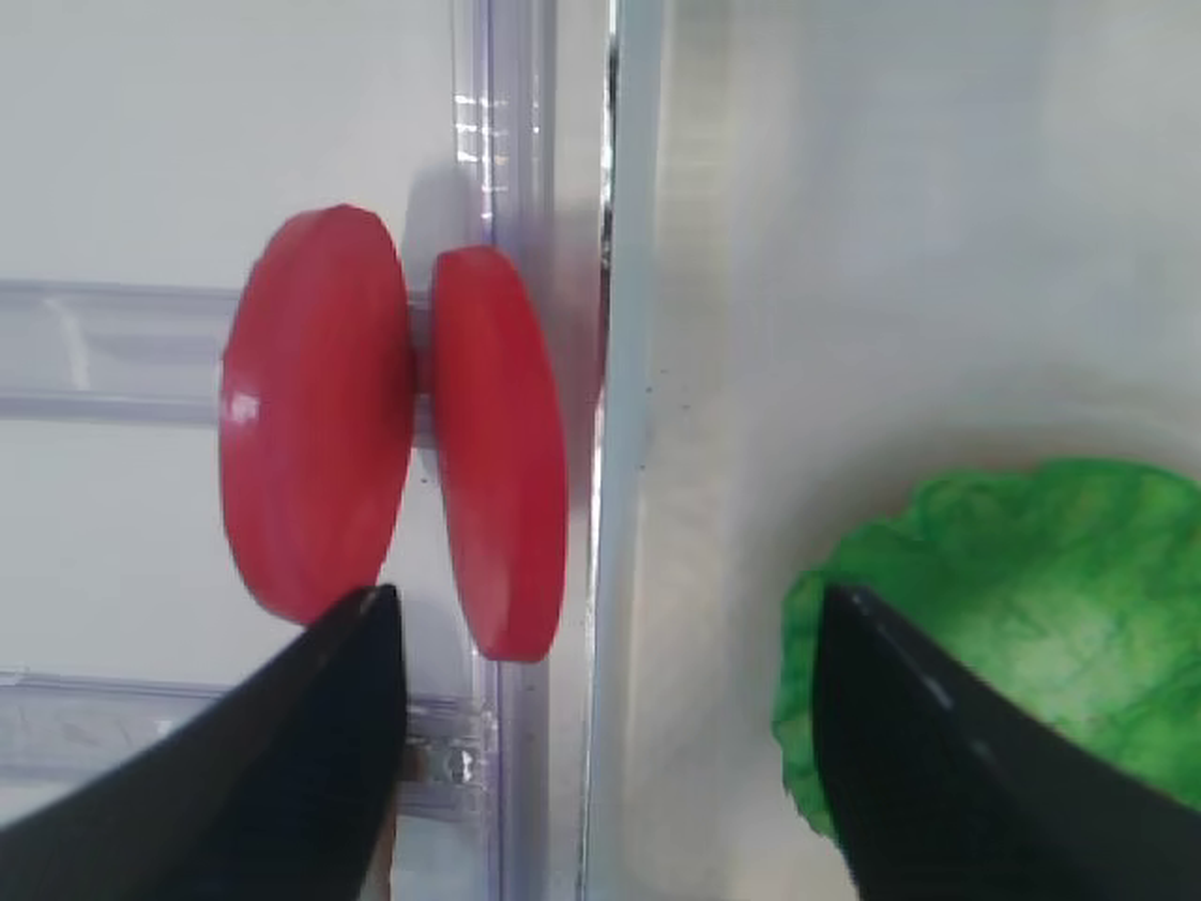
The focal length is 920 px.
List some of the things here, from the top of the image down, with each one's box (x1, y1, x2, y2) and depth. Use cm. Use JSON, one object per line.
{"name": "clear plastic divider tray", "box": [0, 0, 606, 901], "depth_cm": 21.2}
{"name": "red tomato slice", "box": [220, 206, 415, 623], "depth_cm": 15.5}
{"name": "red tomato slice", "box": [432, 248, 567, 661], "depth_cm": 15.2}
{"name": "green lettuce leaf", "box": [773, 460, 1201, 837], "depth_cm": 20.9}

